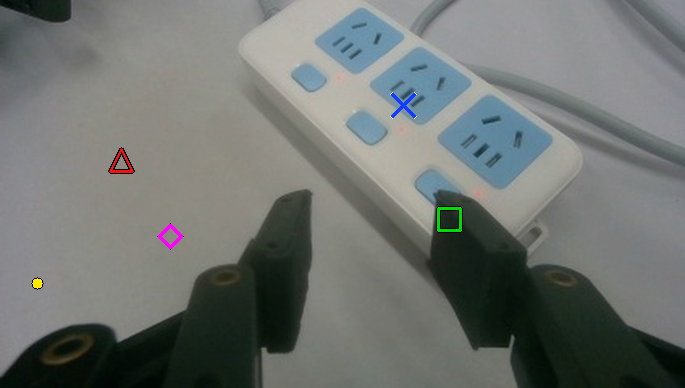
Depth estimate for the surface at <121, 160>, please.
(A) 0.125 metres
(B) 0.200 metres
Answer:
B
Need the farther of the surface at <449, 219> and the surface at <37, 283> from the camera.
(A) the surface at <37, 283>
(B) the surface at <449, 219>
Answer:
A
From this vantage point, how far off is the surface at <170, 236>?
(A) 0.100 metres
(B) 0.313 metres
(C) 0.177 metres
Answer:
C
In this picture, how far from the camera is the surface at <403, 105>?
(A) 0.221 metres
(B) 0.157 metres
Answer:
B
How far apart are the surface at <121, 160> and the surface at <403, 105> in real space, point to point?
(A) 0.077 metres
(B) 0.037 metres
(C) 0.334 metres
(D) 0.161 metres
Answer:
D
